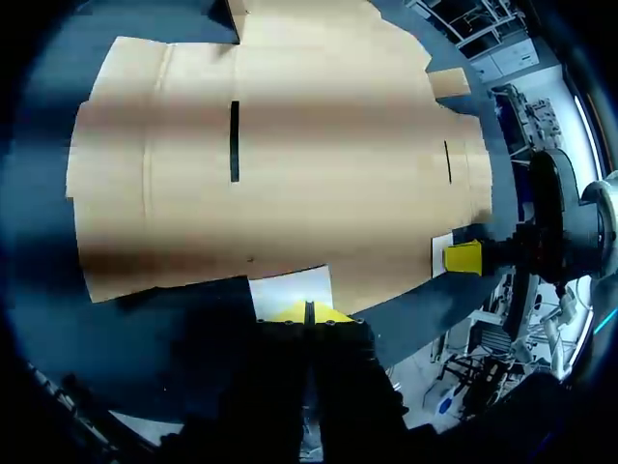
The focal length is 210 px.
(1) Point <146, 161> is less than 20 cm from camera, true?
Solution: yes
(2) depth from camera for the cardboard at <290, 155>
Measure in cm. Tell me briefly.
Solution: From where the picture was taken, the cardboard at <290, 155> is about 10.4 cm away.
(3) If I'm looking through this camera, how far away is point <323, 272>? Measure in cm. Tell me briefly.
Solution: The camera sees point <323, 272> at a depth of 10.9 cm.
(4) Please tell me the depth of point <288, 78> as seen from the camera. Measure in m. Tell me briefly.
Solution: The estimated depth of point <288, 78> from the camera is 0.105 m.
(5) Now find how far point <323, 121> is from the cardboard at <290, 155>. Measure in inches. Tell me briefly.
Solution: The real-world distance between the cardboard at <290, 155> and point <323, 121> is approximately 1.3 in.
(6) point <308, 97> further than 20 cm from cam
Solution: no
